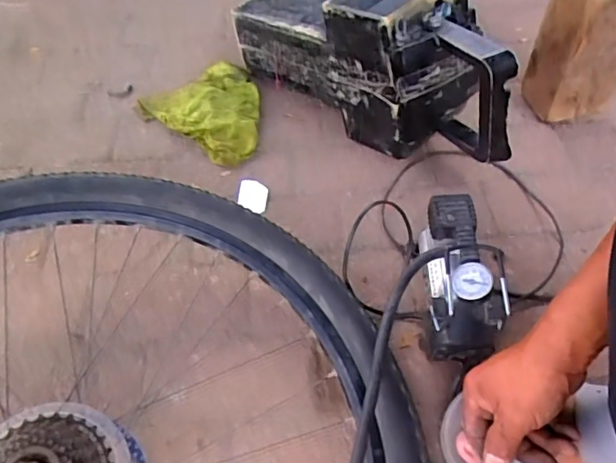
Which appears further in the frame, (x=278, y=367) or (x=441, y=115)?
(x=441, y=115)

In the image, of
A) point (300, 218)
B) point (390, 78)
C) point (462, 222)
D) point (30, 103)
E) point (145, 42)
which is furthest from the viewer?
point (145, 42)

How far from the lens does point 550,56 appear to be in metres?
0.727

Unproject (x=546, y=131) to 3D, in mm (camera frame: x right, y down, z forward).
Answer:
(355, -149, 789)

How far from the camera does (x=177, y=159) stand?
30.91 inches

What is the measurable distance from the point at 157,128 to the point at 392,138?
1.205 feet

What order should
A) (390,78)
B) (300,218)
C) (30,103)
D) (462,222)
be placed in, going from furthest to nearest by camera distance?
1. (30,103)
2. (300,218)
3. (390,78)
4. (462,222)

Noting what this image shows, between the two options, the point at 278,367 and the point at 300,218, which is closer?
the point at 278,367

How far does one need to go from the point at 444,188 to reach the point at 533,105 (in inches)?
8.34

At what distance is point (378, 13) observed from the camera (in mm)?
614

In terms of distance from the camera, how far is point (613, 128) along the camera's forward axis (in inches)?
30.67

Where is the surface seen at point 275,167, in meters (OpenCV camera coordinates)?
(-0.047, -0.093, 0.772)

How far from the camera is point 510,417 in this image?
1.443ft

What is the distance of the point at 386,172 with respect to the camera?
29.45 inches

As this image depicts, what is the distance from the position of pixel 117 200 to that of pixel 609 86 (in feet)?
2.269

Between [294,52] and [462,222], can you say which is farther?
[294,52]

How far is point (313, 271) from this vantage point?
1.938ft

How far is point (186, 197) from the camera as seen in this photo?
614 millimetres

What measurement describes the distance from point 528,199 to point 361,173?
0.227 metres

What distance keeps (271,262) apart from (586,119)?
1.792ft

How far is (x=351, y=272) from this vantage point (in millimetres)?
663

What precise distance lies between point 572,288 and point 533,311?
198 mm

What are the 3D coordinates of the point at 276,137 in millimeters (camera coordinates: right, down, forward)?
(-47, -140, 795)
